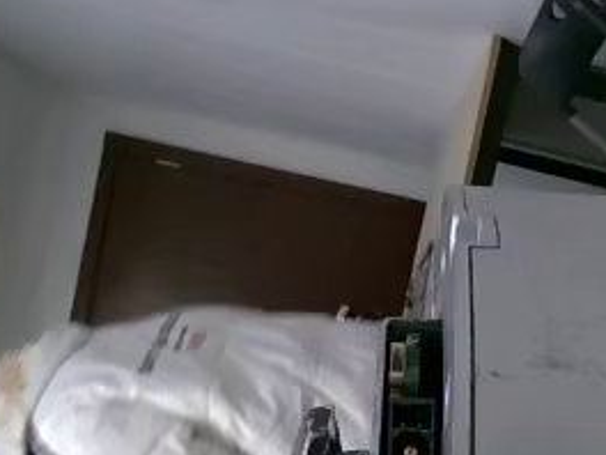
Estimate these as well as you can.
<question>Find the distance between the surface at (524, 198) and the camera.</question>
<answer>approximately 9.7 cm</answer>
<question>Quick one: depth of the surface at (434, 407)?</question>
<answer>approximately 8.7 cm</answer>
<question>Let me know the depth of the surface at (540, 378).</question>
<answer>approximately 7.7 cm</answer>
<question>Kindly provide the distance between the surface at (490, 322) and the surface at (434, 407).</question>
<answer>approximately 1.1 cm</answer>
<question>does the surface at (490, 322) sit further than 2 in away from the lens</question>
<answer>yes</answer>
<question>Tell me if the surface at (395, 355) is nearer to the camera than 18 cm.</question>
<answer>yes</answer>
